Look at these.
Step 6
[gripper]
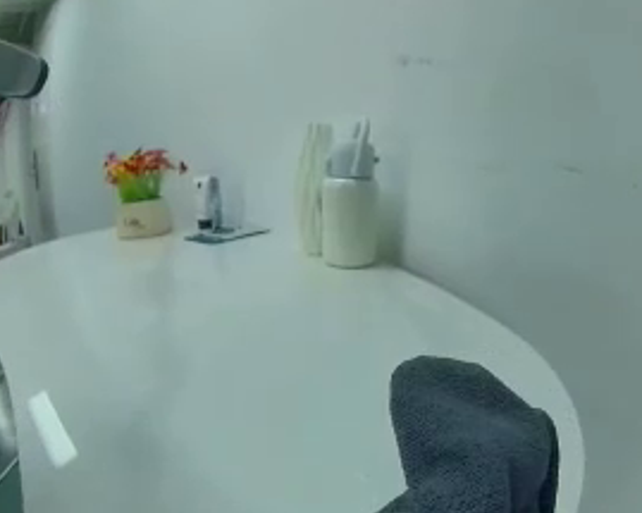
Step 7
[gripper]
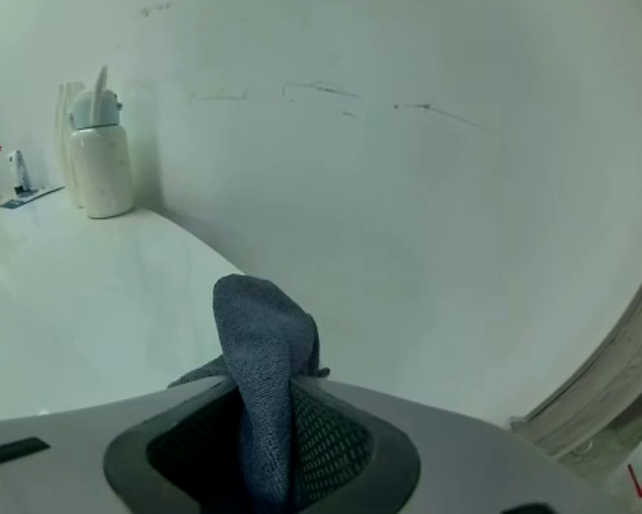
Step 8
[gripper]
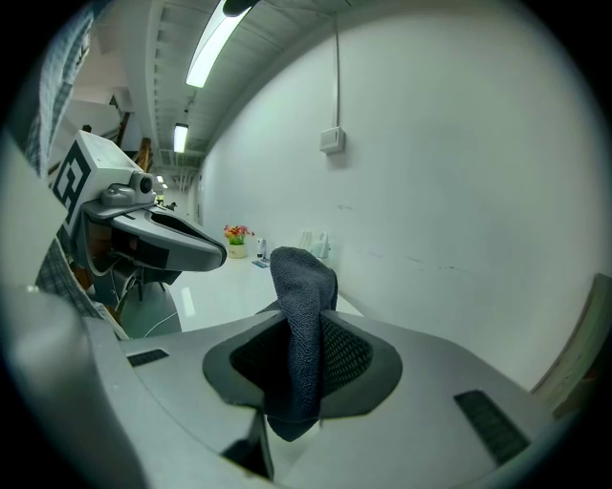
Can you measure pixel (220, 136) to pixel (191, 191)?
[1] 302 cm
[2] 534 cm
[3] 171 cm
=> [1] 302 cm
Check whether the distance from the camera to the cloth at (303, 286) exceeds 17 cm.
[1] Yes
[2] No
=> [2] No
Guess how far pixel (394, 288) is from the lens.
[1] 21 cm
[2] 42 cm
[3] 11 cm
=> [2] 42 cm
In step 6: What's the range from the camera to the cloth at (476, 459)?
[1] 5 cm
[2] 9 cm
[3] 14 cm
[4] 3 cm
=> [2] 9 cm
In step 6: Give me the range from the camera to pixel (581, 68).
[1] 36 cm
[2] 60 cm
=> [1] 36 cm
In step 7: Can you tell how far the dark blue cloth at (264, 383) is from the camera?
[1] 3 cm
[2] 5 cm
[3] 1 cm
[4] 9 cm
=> [4] 9 cm
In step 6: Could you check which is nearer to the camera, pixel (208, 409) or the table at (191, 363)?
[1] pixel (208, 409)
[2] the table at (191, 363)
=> [1] pixel (208, 409)
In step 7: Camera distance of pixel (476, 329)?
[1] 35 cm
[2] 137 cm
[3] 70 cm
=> [1] 35 cm
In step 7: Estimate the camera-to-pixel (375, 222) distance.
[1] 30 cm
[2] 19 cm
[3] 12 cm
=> [1] 30 cm
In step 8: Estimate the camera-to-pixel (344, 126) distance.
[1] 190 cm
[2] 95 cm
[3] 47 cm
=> [3] 47 cm
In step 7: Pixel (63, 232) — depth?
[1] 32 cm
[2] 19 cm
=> [2] 19 cm
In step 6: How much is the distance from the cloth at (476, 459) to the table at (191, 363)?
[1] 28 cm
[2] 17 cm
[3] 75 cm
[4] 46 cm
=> [1] 28 cm
